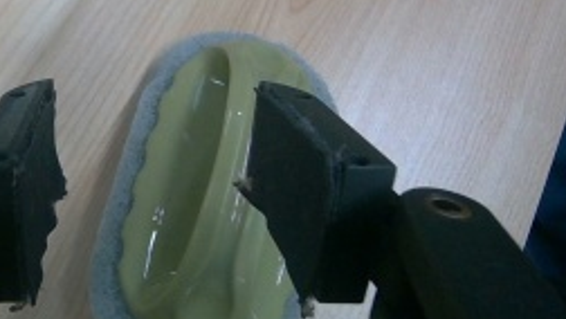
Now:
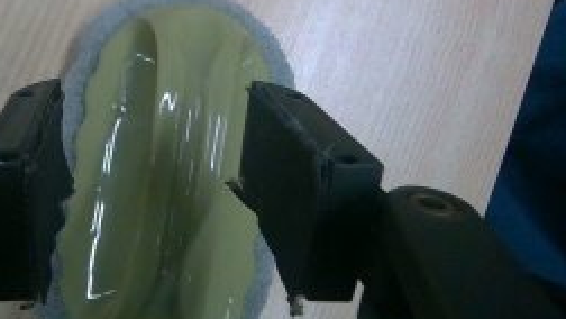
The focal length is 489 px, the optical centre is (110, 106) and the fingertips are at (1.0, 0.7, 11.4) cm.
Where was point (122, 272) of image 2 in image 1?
[177, 259]
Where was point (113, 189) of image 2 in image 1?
[176, 188]
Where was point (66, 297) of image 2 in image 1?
[123, 277]
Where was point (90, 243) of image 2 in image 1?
[151, 233]
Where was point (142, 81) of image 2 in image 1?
[212, 100]
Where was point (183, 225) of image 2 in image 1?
[236, 230]
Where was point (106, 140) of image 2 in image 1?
[176, 146]
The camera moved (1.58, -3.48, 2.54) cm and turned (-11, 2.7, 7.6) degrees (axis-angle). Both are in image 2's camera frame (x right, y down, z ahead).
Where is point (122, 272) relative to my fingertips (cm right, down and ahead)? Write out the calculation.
Match in image 1: (177, 259)
Lens distortion: small
Corrected for the turn = (177, 259) rotated by (11, -2.7, -7.6) degrees = (164, 152)
Disparity in y = 152 − 272 = -120 px
Pixels from centre = 152 − 106 = 46 px
Depth = (focal length × move down − pixels from centre × move ahead) ÷ disparity = (489 × (-3.48) − 46 × 2.54) ÷ (-120) = (-1701.72 − 116.84) ÷ (-120) = -1818.56 ÷ (-120) = 15.2 cm
Right of the camera = (x − centre x) × depth ÷ focal length = (122 − 110) × 15.2 ÷ 489 = 0.4 cm
Down from the camera = (y − centre y) × depth ÷ focal length = (272 − 106) × 15.2 ÷ 489 = 5.2 cm
From the fingertips = (right, down, depth) − fingertips = (0.4, 5.2, 15.2) − (1.0, 0.7, 11.4) = (-0.6, 4.5, 3.8) cm
Would the fingertips close on that exact spot? no
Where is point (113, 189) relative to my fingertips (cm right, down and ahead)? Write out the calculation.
Match in image 1: (176, 188)
Lens distortion: small
Corrected for the turn = (176, 188) rotated by (11, -2.7, -7.6) degrees = (156, 86)
Disparity in y = 86 − 189 = -103 px
Pixels from centre = 86 − 106 = -20 px
Depth = (focal length × move down − pixels from centre × move ahead) ÷ disparity = (489 × (-3.48) − (-20) × 2.54) ÷ (-103) = (-1701.72 − (-50.8)) ÷ (-103) = -1650.92 ÷ (-103) = 16.0 cm
Right of the camera = (x − centre x) × depth ÷ focal length = (113 − 110) × 16.0 ÷ 489 = 0.1 cm
Down from the camera = (y − centre y) × depth ÷ focal length = (189 − 106) × 16.0 ÷ 489 = 2.7 cm
From the fingertips = (right, down, depth) − fingertips = (0.1, 2.7, 16.0) − (1.0, 0.7, 11.4) = (-0.9, 2.0, 4.6) cm
Would the fingertips close on that exact spot? no
